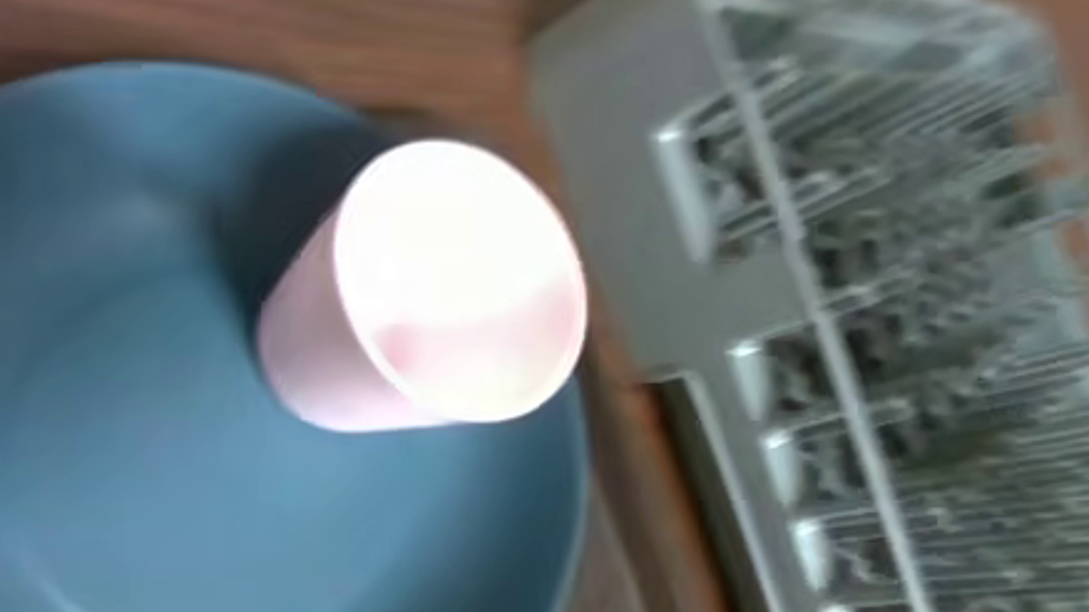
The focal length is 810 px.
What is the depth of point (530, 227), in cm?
24.3
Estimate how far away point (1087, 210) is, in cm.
67.4
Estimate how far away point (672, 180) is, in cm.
33.9
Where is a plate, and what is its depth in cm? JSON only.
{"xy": [125, 553], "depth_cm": 22.2}
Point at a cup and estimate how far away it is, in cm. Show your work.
Location: (423, 317)
Edges: (271, 295), (580, 271)
Size in the image = √((580 - 271)² + (295 - 271)²) = 310 px
Real size ≈ 8.9 cm
Distance from the camera = focal length × real size / size in the image = 810 × 8.9 / 310 = 23.3 cm
